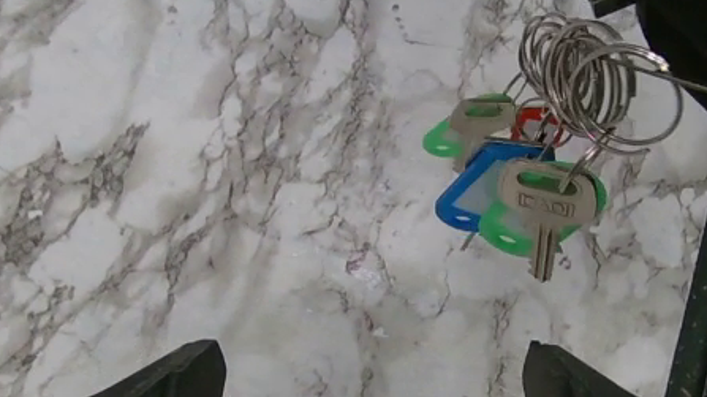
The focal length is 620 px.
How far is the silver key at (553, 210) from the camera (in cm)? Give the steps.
True size ≈ 2.2 cm
Opposite edges: (524, 223), (595, 193)
Size in pixels = √((595 − 524)² + (223 − 193)²) = 77 px
Distance = focal length × true size / size in pixels = 620 × 2.2 / 77 = 17.7 cm
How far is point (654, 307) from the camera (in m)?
0.40
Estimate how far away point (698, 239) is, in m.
0.43
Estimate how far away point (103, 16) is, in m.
0.44
